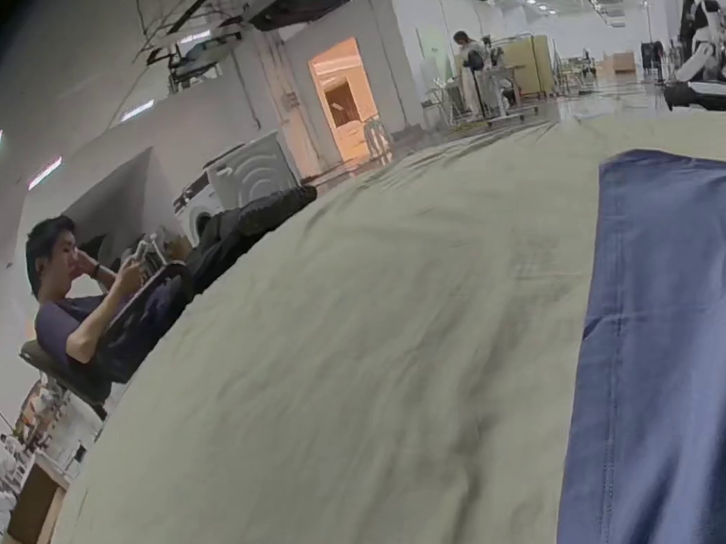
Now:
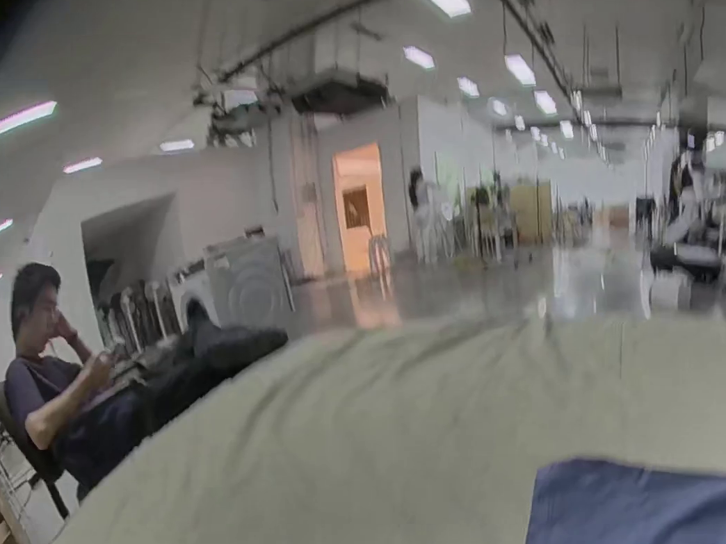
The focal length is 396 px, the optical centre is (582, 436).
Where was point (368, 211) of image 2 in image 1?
[354, 104]
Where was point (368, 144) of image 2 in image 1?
[343, 40]
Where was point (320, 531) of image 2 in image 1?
[405, 236]
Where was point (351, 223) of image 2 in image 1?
[339, 120]
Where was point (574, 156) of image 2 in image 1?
[567, 13]
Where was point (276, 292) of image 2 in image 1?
[284, 180]
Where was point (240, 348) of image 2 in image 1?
[271, 210]
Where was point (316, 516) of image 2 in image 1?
[397, 233]
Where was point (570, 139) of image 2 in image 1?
out of view
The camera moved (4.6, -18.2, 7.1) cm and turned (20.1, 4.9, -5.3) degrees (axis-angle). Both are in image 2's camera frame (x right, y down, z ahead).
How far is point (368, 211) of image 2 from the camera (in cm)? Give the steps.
Same point in image 1: (354, 104)
Lens distortion: too large to triangulate
Depth by eye ≈ 565.0 cm
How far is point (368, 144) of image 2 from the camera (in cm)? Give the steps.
Same point in image 1: (343, 40)
Lens distortion: too large to triangulate
Depth by eye ≈ 500.6 cm
